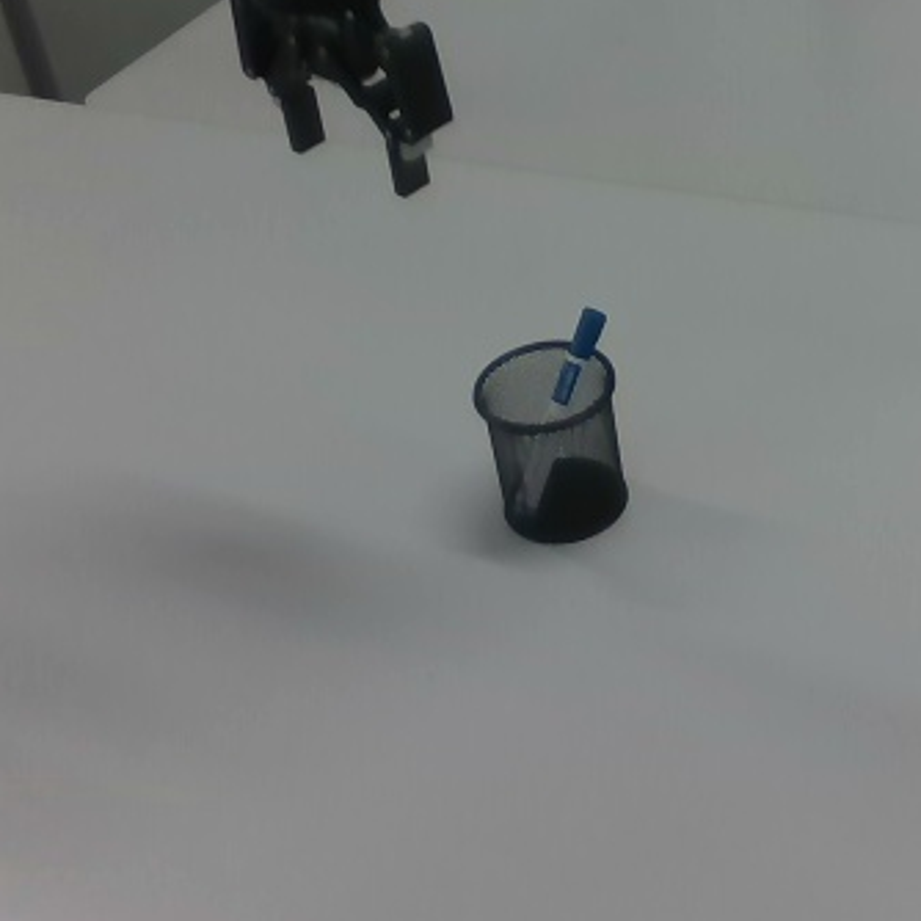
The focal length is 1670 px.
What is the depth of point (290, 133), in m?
0.982
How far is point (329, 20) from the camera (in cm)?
89.6
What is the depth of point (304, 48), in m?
0.925
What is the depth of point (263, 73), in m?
0.975
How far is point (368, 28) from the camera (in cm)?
89.2
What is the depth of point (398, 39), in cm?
87.1
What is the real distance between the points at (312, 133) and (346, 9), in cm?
13.4
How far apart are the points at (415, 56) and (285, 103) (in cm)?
12.6
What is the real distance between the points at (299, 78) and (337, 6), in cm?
10.9
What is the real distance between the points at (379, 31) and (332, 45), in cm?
3.1
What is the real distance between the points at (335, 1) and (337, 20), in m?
0.020
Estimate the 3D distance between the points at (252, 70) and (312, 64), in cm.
6.2
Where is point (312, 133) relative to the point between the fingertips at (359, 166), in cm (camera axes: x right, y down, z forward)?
-3.1, -2.1, 2.4
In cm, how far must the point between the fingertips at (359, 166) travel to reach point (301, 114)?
4.9
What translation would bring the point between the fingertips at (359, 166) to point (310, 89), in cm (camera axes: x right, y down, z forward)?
-3.1, -4.6, 1.1
